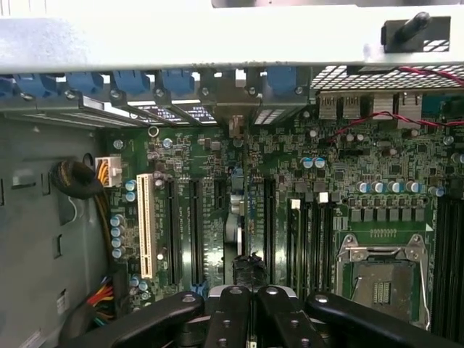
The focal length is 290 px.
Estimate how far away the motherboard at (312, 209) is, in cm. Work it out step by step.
Real size ≈ 27.7 cm
Edges: (110, 197), (441, 218)
Apparent size = √((441 - 110)² + (218 - 197)²) = 332 px
Distance = focal length · real size / apparent size = 290 · 27.7 / 332 = 24.2 cm
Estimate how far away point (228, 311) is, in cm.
9.1
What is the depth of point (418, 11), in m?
0.08
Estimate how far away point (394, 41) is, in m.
0.08
